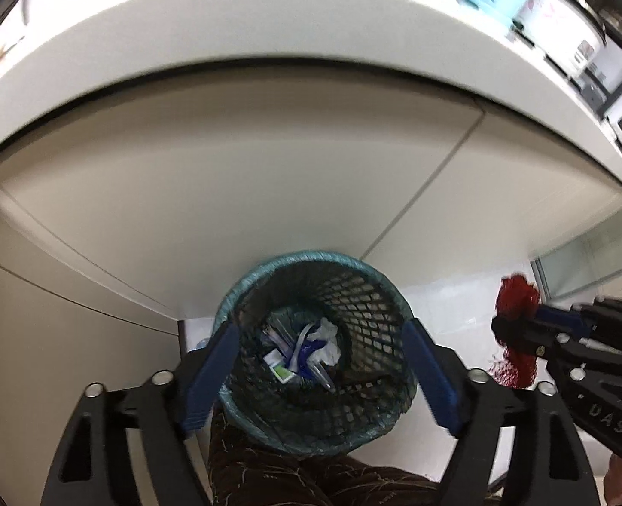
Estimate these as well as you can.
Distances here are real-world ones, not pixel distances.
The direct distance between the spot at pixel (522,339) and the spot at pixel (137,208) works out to 280 mm.
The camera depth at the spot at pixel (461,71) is 95 mm.
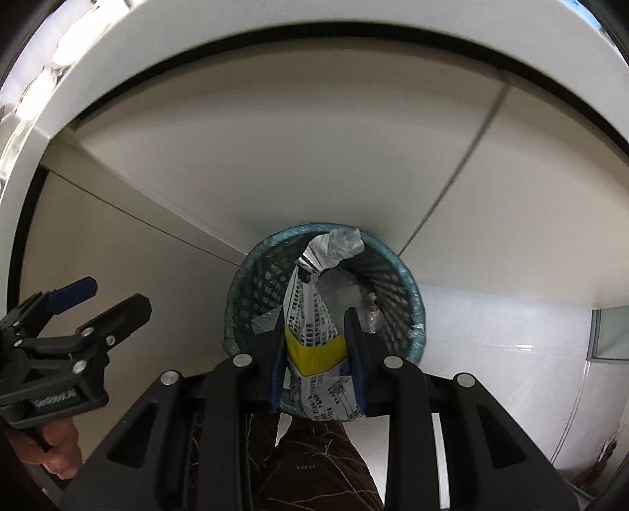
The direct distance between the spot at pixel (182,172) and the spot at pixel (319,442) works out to 508 mm.
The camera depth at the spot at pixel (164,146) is 138 mm.
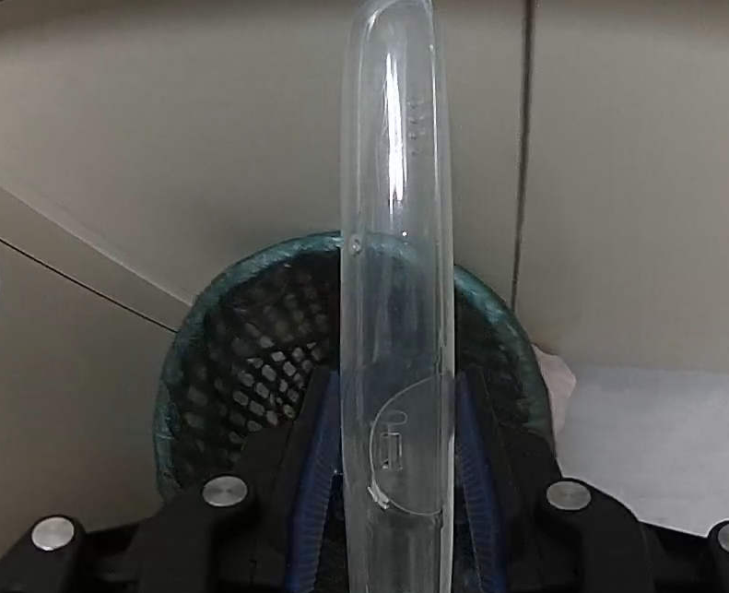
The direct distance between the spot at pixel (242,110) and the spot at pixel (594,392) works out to 709 mm.
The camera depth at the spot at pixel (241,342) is 448 mm.
